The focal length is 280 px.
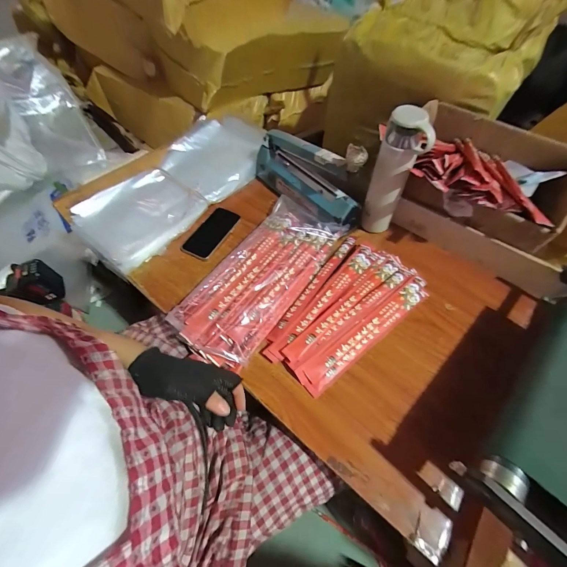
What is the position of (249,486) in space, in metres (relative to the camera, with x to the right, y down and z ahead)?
(-0.049, 0.298, 0.406)

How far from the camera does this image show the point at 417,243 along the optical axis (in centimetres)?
62.6

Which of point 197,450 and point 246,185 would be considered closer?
point 197,450

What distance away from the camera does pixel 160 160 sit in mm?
721

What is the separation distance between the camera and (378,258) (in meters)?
0.579

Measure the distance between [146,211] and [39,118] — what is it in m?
0.859

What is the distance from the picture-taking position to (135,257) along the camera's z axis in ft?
1.925

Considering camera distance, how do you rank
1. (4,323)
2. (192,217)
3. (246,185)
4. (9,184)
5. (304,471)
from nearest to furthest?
(4,323), (304,471), (192,217), (246,185), (9,184)

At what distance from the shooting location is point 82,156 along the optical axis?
0.999m

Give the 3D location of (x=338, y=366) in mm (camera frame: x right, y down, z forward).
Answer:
(93, 141, 471)

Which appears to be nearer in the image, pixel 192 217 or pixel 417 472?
pixel 417 472

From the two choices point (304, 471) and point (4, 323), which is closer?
point (4, 323)

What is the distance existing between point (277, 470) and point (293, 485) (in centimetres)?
3.4

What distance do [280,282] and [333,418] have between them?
247mm

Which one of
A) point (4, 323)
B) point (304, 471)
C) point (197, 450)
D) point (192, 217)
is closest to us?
point (4, 323)

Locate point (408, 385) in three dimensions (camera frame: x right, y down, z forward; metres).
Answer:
(0.208, 0.170, 0.462)

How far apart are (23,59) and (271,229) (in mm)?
1597

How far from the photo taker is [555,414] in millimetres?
467

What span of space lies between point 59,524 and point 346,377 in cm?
38.5

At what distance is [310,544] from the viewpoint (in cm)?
70.9

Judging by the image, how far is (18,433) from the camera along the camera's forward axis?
6.89 inches

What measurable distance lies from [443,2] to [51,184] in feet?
4.622

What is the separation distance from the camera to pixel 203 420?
0.419 m
